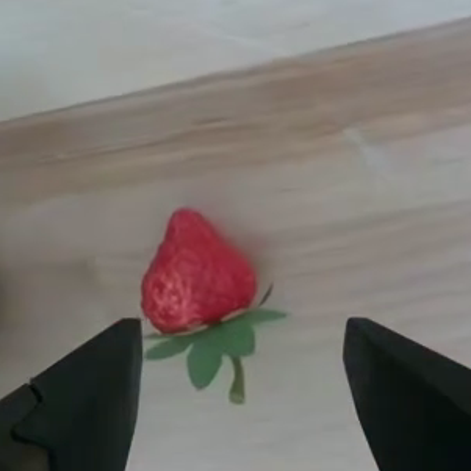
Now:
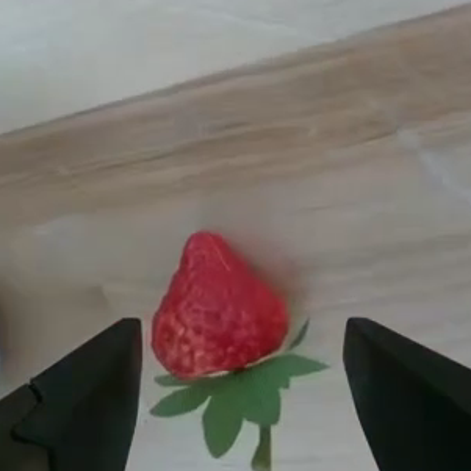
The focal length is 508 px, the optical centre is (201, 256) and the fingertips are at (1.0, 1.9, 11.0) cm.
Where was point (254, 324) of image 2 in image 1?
[230, 282]
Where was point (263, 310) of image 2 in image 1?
[237, 272]
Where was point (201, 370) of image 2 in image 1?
[187, 317]
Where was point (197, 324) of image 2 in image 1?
[184, 279]
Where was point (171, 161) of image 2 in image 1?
[156, 149]
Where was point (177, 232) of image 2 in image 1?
[161, 209]
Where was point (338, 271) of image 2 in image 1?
[298, 243]
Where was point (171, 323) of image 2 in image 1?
[161, 278]
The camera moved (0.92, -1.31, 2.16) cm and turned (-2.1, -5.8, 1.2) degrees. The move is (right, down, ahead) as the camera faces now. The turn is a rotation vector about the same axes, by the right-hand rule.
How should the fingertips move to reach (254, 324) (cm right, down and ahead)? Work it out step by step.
Match in image 1: (230, 282)
Lens distortion: small
Without the rotation = (230, 282) rotated by (2.1, 5.8, -1.2) degrees = (282, 262)
Shift in y = 262 - 324 = -62 px
Pixels from centre = 262 - 256 = 6 px
Depth = (focal length * move down - pixels from centre * move ahead) / shift = (508 * (-1.31) - 6 * 2.16) / (-62) = (-665.48 - 12.96) / (-62) = -678.44 / (-62) = 10.9 cm
Right of the camera = (x - centre x) * depth / focal length = (254 - 201) * 10.9 / 508 = 1.1 cm
Down from the camera = (y - centre y) * depth / focal length = (324 - 256) * 10.9 / 508 = 1.5 cm
Offset = (right, down, depth) - fingertips = (1.1, 1.5, 10.9) - (1.0, 1.9, 11.0) = (0.1, -0.4, -0.1) cm
Between the fingers? yes
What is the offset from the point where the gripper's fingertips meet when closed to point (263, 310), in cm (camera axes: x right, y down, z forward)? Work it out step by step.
Match in image 1: (237, 272)
Lens distortion: small
Without the rotation = (237, 272) rotated by (2.1, 5.8, -1.2) degrees = (289, 252)
Shift in y = 252 - 310 = -58 px
Pixels from centre = 252 - 256 = -4 px
Depth = (focal length * move down - pixels from centre * move ahead) / shift = (508 * (-1.31) - (-4) * 2.16) / (-58) = (-665.48 - (-8.64)) / (-58) = -656.84 / (-58) = 11.3 cm
Right of the camera = (x - centre x) * depth / focal length = (263 - 201) * 11.3 / 508 = 1.4 cm
Down from the camera = (y - centre y) * depth / focal length = (310 - 256) * 11.3 / 508 = 1.2 cm
Offset = (right, down, depth) - fingertips = (1.4, 1.2, 11.3) - (1.0, 1.9, 11.0) = (0.4, -0.7, 0.3) cm
Between the fingers? maybe
